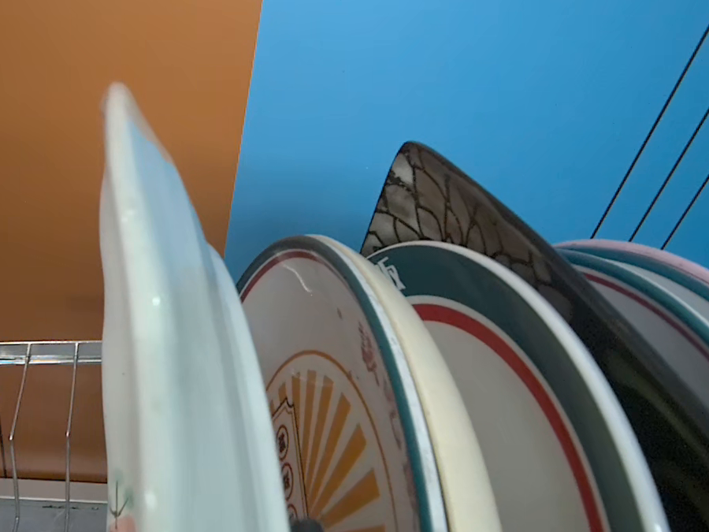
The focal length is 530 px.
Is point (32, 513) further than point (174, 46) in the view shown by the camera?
Yes

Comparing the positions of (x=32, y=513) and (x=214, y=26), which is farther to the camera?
(x=32, y=513)

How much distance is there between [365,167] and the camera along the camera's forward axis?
428 mm

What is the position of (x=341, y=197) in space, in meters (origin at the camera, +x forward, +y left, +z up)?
(0.438, 0.014, 0.053)

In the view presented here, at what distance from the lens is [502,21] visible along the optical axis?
390 mm

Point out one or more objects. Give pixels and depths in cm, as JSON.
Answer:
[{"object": "orange sunburst plate", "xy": [342, 443], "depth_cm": 16.0}]

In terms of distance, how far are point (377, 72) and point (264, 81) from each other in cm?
8.2

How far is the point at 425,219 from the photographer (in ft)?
0.692

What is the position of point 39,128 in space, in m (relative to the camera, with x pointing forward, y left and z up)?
(0.349, 0.230, 0.094)

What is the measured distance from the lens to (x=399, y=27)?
0.375m

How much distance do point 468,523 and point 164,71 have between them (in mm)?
335

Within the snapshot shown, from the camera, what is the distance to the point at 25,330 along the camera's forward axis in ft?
1.437

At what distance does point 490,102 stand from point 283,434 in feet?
1.018

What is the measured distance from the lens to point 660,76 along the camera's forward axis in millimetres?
444

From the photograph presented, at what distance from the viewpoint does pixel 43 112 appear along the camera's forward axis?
0.343 meters

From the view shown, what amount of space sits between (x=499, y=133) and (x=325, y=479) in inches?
13.19

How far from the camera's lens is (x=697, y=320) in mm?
175

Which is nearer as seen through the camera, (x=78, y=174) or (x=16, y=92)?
(x=16, y=92)
